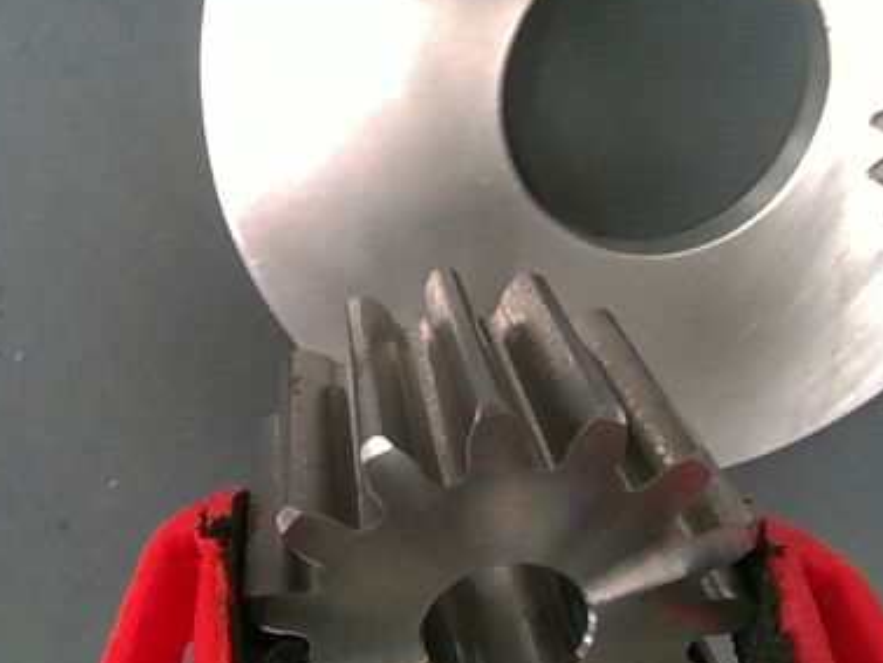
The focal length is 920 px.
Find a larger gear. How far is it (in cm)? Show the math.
Location: (500, 490)
Opposite edges: (256, 520), (741, 556)
Span in the image = √((741 − 256)² + (556 − 520)²) = 486 px
Actual span ≈ 4.4 cm
Distance = focal length × actual span / span in the image = 920 × 4.4 / 486 = 8.3 cm
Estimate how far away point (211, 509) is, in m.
0.087
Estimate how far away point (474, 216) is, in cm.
14.0
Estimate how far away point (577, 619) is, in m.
0.085
